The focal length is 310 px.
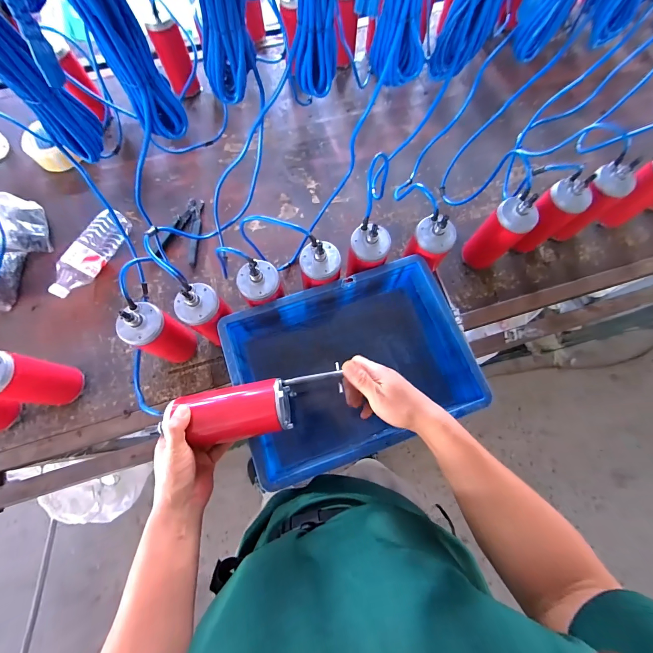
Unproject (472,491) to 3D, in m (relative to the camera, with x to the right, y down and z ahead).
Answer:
(0.180, 0.204, 0.380)

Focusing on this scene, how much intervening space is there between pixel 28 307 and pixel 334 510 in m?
0.799

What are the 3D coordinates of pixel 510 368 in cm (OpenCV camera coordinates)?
(83.7, 19.2, 140.0)

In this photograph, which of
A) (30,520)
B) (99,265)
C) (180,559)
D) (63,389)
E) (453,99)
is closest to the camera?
(180,559)

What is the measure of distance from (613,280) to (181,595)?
3.576 ft

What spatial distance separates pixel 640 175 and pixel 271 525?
101.3 cm

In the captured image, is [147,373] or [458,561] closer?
[458,561]

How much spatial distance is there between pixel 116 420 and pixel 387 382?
0.562 metres

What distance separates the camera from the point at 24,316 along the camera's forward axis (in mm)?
693

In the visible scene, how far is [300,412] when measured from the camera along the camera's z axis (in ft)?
2.077

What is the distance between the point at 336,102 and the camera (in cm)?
87.2

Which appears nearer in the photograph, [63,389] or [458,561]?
[458,561]

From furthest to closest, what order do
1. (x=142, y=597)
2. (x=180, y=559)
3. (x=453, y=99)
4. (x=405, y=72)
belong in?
(x=453, y=99) → (x=405, y=72) → (x=180, y=559) → (x=142, y=597)

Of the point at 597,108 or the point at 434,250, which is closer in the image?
the point at 434,250

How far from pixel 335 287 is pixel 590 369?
1.541 m

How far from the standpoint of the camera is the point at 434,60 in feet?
1.644

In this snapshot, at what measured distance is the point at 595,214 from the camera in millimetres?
722

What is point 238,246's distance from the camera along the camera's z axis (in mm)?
760

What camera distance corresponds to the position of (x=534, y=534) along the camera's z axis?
342mm

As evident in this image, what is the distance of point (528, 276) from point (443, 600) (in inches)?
28.22

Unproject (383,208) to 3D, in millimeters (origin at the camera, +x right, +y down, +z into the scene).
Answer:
(142, -297, 771)

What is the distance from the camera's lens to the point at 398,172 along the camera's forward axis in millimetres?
782

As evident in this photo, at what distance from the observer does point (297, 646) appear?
212 mm
